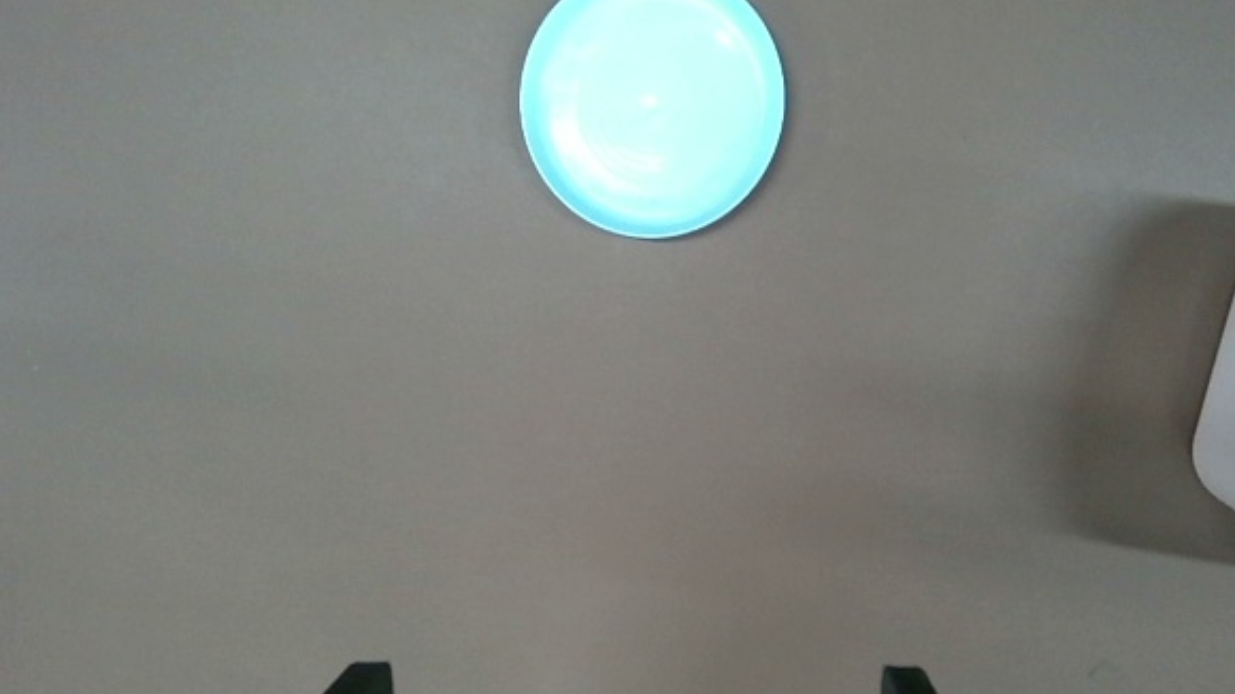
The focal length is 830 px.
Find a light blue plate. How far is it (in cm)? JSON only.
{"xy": [650, 81], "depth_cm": 58.1}
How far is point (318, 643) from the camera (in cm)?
68.6
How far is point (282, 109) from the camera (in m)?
0.61
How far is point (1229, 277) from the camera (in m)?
0.58
